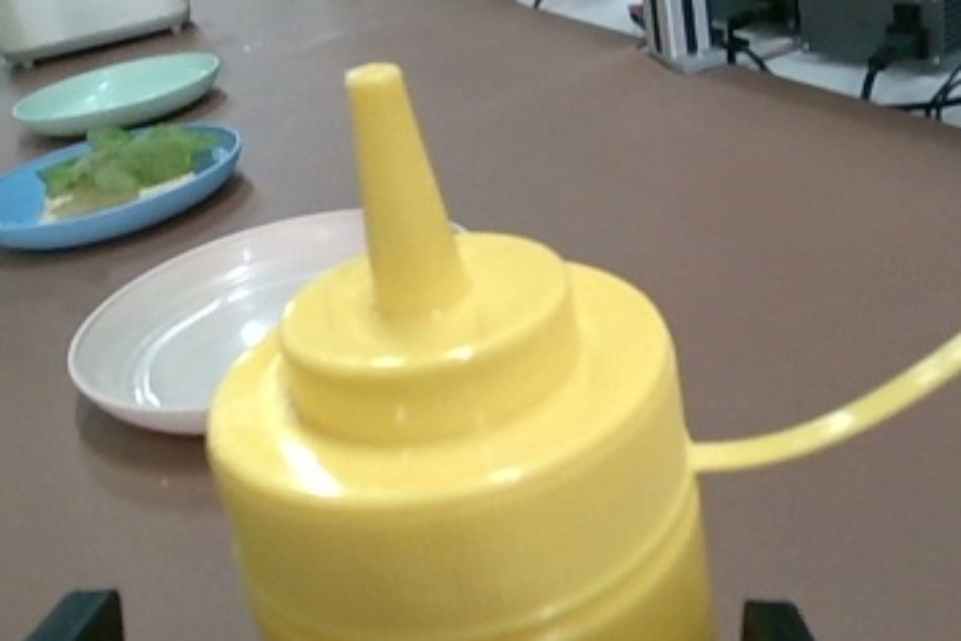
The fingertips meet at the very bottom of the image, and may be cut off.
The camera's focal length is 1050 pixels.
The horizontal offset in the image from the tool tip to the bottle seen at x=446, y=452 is 3 millimeters to the right.
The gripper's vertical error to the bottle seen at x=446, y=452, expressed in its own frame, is 43 millimeters up.
